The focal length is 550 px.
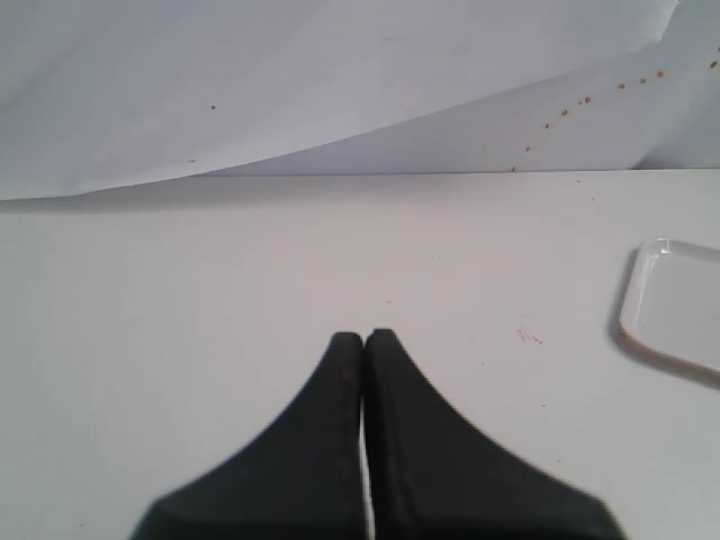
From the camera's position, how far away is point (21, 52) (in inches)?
20.34

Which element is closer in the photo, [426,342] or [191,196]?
[426,342]

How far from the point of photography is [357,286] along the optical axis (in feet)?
1.53

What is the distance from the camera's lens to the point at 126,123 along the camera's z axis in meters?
0.56

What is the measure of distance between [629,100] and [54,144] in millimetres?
637

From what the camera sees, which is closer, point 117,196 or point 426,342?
point 426,342

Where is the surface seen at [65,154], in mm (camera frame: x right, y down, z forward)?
(-301, -93, 576)

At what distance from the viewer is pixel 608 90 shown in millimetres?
642

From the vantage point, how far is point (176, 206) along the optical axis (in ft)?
1.95

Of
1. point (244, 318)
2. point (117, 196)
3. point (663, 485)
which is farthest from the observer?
point (117, 196)

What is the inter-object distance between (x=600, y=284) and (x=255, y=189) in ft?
1.22

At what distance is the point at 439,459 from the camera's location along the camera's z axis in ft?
0.23

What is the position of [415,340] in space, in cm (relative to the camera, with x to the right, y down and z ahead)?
(4.2, 7.0, 40.8)

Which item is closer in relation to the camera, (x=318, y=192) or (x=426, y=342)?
(x=426, y=342)

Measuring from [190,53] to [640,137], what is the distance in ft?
1.75

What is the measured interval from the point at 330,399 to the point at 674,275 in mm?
483

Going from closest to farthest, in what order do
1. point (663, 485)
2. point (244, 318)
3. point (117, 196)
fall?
point (663, 485)
point (244, 318)
point (117, 196)

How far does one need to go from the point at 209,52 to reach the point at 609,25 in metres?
0.39

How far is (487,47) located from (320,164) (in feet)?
0.74

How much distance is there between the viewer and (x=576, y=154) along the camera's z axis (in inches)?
26.89

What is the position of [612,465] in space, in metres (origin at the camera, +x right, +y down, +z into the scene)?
(0.144, 0.124, 0.316)

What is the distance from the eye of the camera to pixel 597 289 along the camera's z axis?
46.5cm

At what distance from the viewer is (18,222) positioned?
56.4cm
